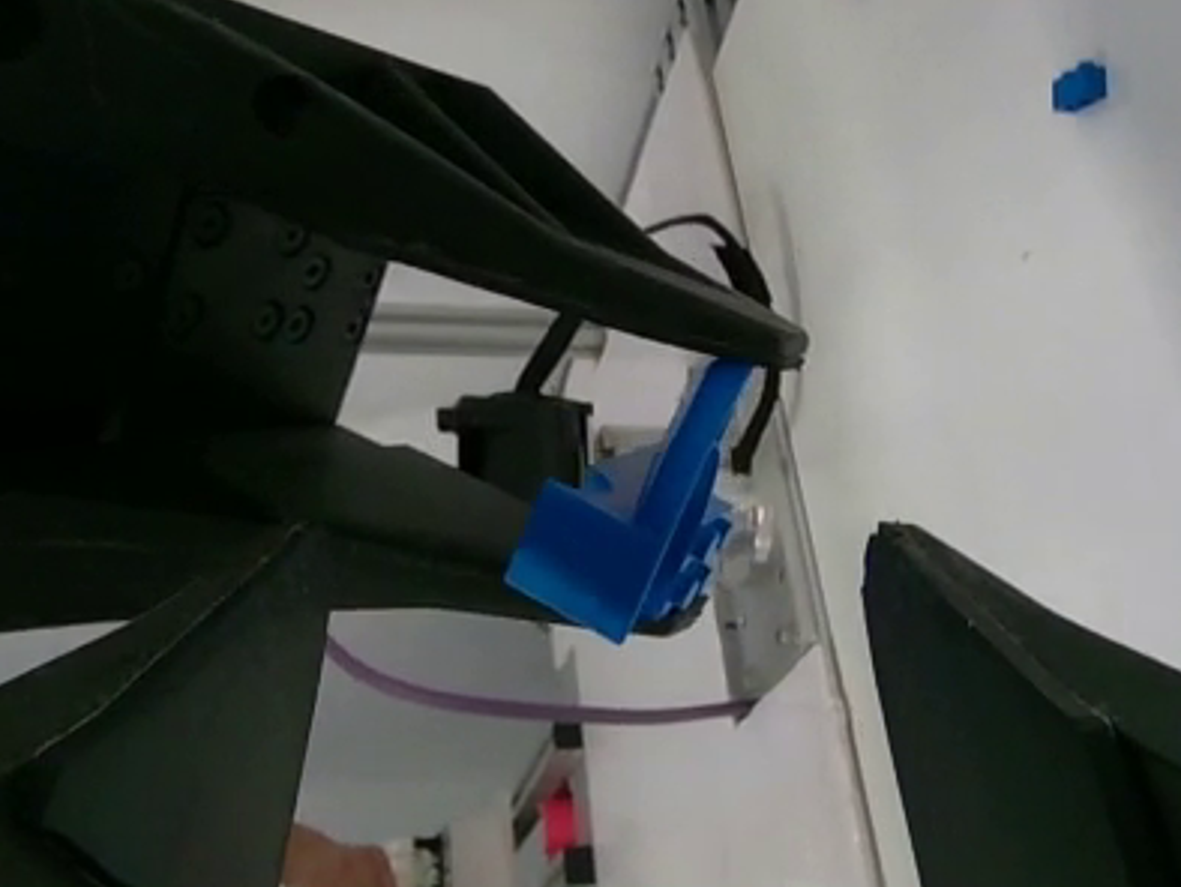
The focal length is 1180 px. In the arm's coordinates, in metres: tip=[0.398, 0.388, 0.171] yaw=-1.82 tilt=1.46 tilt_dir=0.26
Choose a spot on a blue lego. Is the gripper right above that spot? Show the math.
Blue lego: pixel (618, 549)
Spot straight below the gripper: (596, 542)
Error right in the image ≈ -0.008 m
Error up in the image ≈ -0.001 m
Image right, in the arm's axes = (cos(yaw), sin(yaw)) = (cos(-1.82), sin(-1.82)) = (-0.247, -0.969)
Image up, in the arm's axes = (-sin(yaw), cos(yaw)) = (0.969, -0.247)
Move = error right × image right + error up × image up = -0.008 × (-0.247, -0.969) + (-0.001) × (0.969, -0.247) = (0.001, 0.008) m
Target = tip + move = (0.398, 0.388) + (0.001, 0.008) = (0.399, 0.396) m
Distance to move = √(0.001² + 0.008²) = 0.008 m
Lined up (within 0.02 m)? 0.008 < 0.02, so yes
